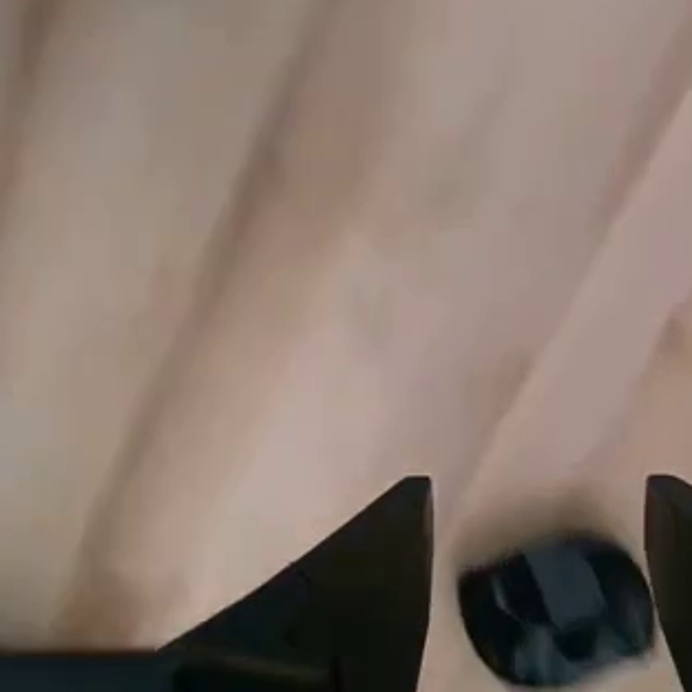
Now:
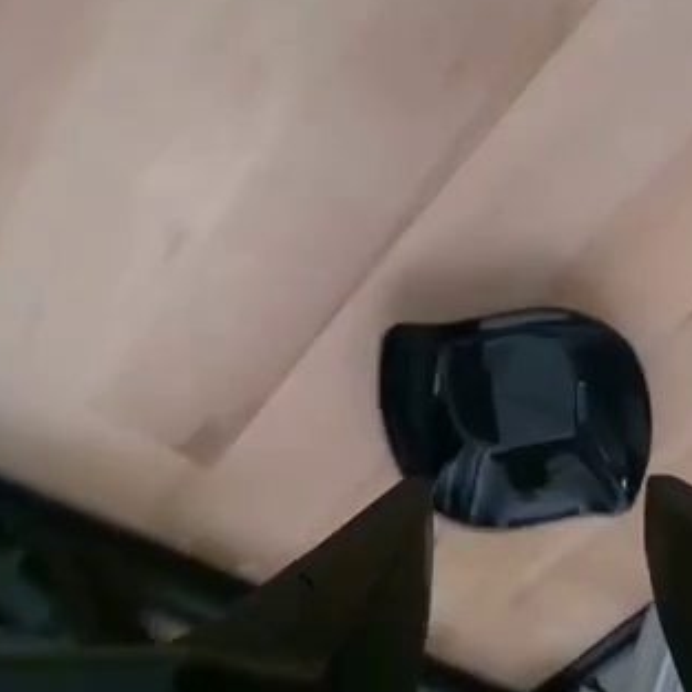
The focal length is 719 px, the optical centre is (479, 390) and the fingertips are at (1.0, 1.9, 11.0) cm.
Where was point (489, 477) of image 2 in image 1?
[547, 652]
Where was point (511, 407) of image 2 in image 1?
[555, 604]
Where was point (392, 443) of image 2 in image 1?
[479, 651]
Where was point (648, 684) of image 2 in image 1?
out of view
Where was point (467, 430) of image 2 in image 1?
[527, 620]
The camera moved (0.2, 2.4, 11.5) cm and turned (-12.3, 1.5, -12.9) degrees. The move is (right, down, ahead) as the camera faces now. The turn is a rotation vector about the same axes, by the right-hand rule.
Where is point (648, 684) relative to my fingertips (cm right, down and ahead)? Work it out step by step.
In image 1: out of view, so can't triangulate
Estimated depth ~ 29.9 cm
Right of the camera = (x - centre x) * depth / focal length = (648 - 479) * 29.9 / 719 = 7.0 cm
Down from the camera = (y - centre y) * depth / focal length = (684 - 390) * 29.9 / 719 = 12.2 cm
Offset = (right, down, depth) - fingertips = (7.0, 12.2, 29.9) - (1.0, 1.9, 11.0) = (6.0, 10.3, 18.9) cm
Would the fingertips close on that exact spot? no
